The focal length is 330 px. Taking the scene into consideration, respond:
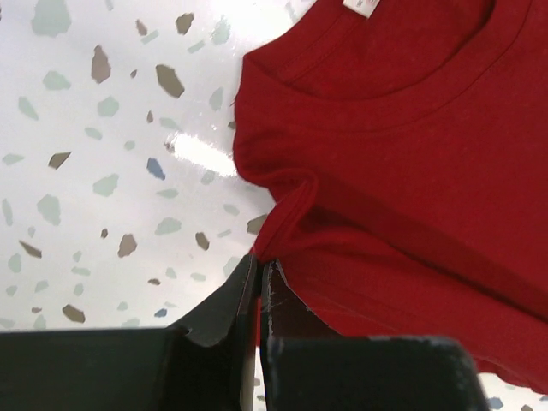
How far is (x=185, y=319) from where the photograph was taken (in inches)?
3.20

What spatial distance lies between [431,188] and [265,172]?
105mm

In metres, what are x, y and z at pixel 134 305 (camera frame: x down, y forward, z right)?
(0.074, 0.253, -0.111)

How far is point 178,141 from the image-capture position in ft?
0.692

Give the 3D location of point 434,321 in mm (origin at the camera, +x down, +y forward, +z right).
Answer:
(79, 232, 109)

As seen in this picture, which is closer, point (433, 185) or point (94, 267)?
point (433, 185)

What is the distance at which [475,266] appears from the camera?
0.227 meters

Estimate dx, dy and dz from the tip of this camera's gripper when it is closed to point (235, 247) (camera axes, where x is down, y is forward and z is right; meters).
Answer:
(0.003, 0.085, -0.022)

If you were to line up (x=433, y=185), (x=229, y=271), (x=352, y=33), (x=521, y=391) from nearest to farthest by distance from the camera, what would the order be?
(x=352, y=33), (x=433, y=185), (x=229, y=271), (x=521, y=391)

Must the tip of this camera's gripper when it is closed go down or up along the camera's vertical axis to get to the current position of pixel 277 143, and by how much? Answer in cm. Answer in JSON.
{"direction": "up", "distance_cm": 6.4}

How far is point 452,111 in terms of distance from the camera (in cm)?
19.5

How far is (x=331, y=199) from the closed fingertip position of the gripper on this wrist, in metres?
0.085

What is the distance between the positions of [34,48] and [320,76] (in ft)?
0.561

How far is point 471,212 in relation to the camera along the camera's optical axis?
0.214m

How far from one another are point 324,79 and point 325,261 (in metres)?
0.112

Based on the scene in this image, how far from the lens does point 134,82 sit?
0.200 m

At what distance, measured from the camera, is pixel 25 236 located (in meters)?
0.239

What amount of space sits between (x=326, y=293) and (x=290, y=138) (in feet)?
0.342

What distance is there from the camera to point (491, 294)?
0.773ft

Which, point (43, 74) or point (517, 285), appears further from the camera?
point (517, 285)

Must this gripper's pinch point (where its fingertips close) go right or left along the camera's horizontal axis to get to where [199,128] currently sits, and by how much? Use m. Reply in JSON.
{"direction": "left", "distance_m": 0.041}

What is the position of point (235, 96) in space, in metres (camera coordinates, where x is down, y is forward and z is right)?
(-0.067, 0.200, -0.027)

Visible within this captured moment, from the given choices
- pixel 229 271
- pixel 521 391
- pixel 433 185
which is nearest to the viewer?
pixel 433 185

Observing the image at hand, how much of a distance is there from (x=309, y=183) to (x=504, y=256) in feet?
0.465

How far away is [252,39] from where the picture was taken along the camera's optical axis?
0.190 meters

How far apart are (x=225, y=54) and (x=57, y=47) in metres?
0.101
